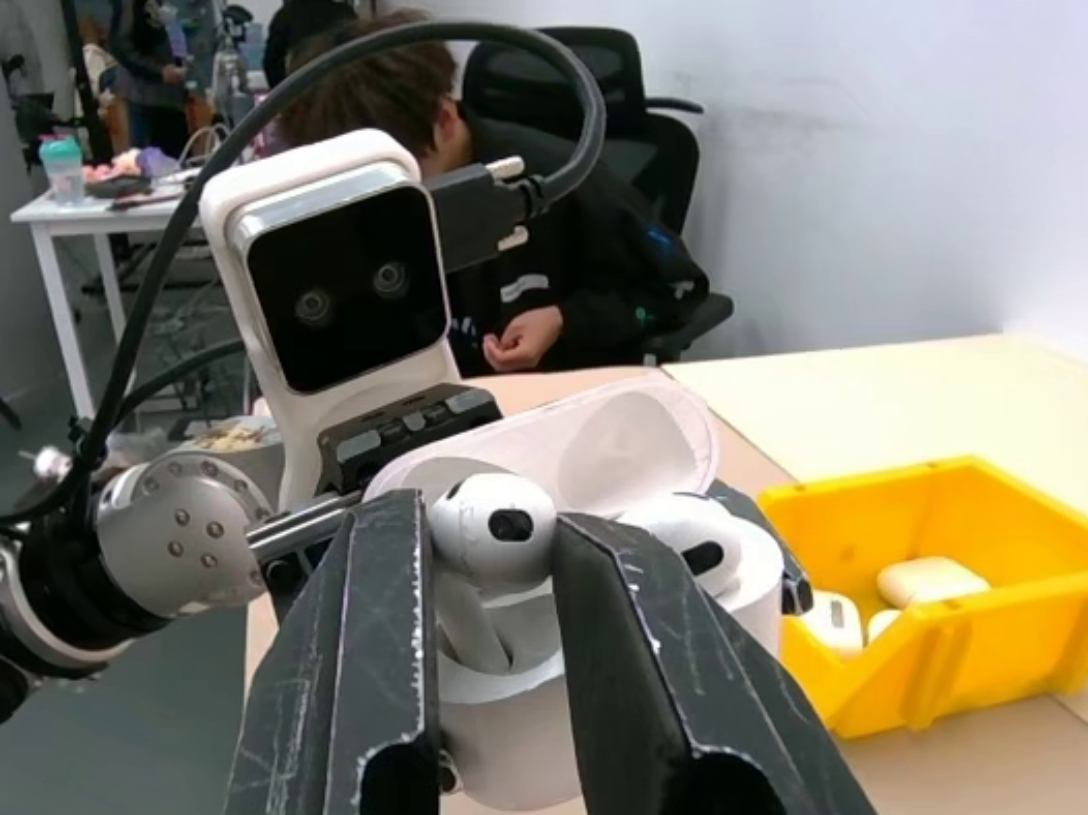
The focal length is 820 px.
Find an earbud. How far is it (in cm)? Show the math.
Pixel: (693, 524)
Edge pixels: (652, 499), (738, 568)
Size in pixels = √((738 − 652)² + (568 − 499)²) = 110 px
True size ≈ 1.5 cm
Distance from the camera = focal length × true size / size in pixels = 820 × 1.5 / 110 = 11.2 cm
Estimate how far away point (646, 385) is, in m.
0.116
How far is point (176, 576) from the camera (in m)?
0.268
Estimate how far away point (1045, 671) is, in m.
0.369
